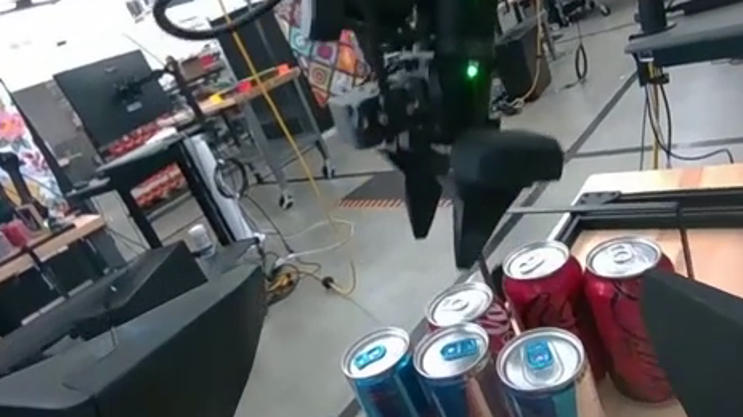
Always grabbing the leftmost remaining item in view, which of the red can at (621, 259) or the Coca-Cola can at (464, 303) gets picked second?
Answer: the red can
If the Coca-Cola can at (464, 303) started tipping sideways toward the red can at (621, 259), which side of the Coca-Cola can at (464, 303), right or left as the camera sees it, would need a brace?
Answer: right
